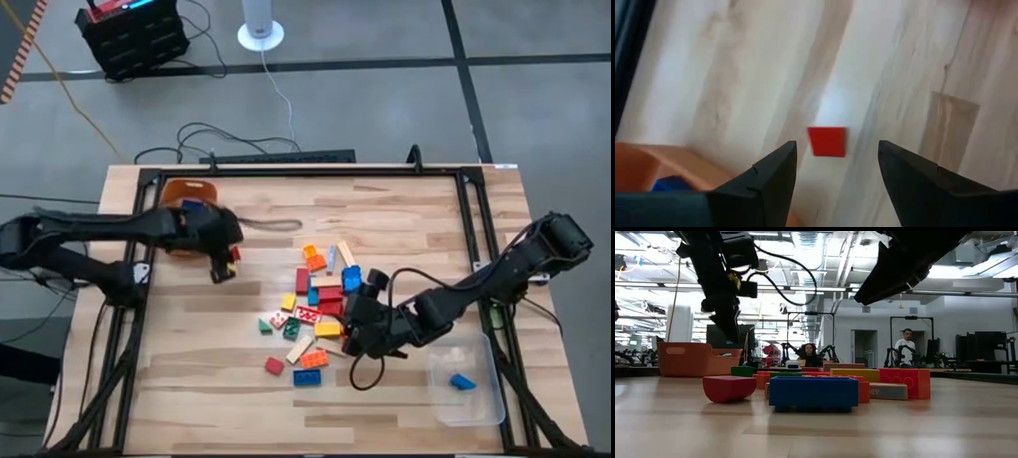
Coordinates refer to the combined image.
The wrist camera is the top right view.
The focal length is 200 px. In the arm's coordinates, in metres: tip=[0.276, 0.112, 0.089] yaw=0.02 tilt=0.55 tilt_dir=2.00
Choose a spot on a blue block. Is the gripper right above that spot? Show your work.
Blue block: pixel (669, 185)
Going straight down, the gripper lands at: (850, 149)
Gap right in the picture ~ -0.164 m
Gap up in the picture ~ -0.033 m
Picture right, in the arm's axes = (cos(yaw), sin(yaw)) = (cos(0.02), sin(0.02)) = (1.000, 0.020)
Picture up, in the arm's axes = (-sin(yaw), cos(yaw)) = (-0.020, 1.000)
Move = gap right * picture right + gap up * picture up = -0.164 * (1.000, 0.020) + (-0.033) * (-0.020, 1.000) = (-0.163, -0.036) m
New position = tip + move = (0.276, 0.112) + (-0.163, -0.036) = (0.113, 0.076) m
Length of the move = sqrt((-0.163)**2 + (-0.036)**2) = 0.167 m
Lined up (within 0.02 m)? 0.167 >= 0.02, so no
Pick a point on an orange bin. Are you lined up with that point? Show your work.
Orange bin: pixel (641, 167)
Going straight down, the gripper lands at: (850, 149)
Gap right in the picture ~ -0.205 m
Gap up in the picture ~ -0.019 m
Picture right, in the arm's axes = (cos(yaw), sin(yaw)) = (cos(0.02), sin(0.02)) = (1.000, 0.020)
Picture up, in the arm's axes = (-sin(yaw), cos(yaw)) = (-0.020, 1.000)
Move = gap right * picture right + gap up * picture up = -0.205 * (1.000, 0.020) + (-0.019) * (-0.020, 1.000) = (-0.205, -0.023) m
New position = tip + move = (0.276, 0.112) + (-0.205, -0.023) = (0.071, 0.089) m
Length of the move = sqrt((-0.205)**2 + (-0.023)**2) = 0.206 m
Lined up (within 0.02 m)? 0.206 >= 0.02, so no
